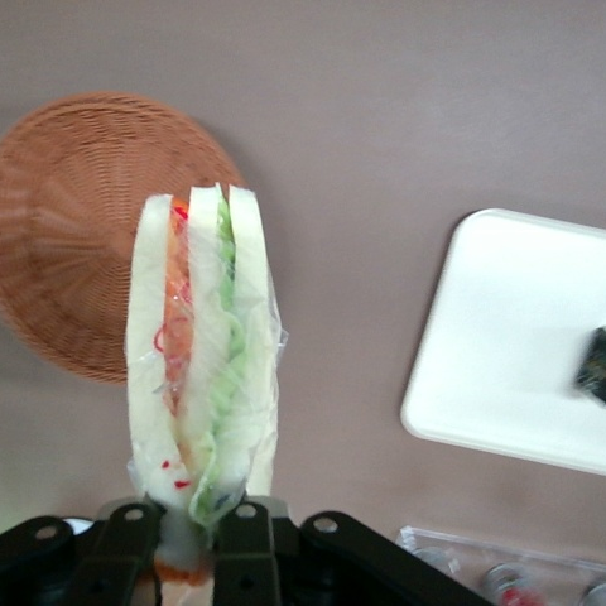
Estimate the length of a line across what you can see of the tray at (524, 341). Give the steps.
True size ≈ 27.6 cm
Edge pixels: (529, 460), (577, 225)
Size in pixels = sqrt((577 - 529)^2 + (460 - 225)^2) = 240 px
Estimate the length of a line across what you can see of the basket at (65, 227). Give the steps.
True size ≈ 28.1 cm
Edge pixels: (18, 334), (156, 102)
Size in pixels = sqrt((156 - 18)^2 + (334 - 102)^2) = 270 px
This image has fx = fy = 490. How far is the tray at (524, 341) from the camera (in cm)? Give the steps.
Depth = focal length * true size / size in pixels = 490 * 27.6 / 240 = 56.4 cm
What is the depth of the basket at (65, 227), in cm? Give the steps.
Depth = focal length * true size / size in pixels = 490 * 28.1 / 270 = 51.0 cm
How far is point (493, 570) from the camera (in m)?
0.620
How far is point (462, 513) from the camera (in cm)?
60.6
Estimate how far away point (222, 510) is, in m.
0.120
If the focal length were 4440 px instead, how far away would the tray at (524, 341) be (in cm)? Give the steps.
Depth = focal length * true size / size in pixels = 4440 * 27.6 / 240 = 510.6 cm
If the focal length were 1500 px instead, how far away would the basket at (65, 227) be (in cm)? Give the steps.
Depth = focal length * true size / size in pixels = 1500 * 28.1 / 270 = 156.1 cm
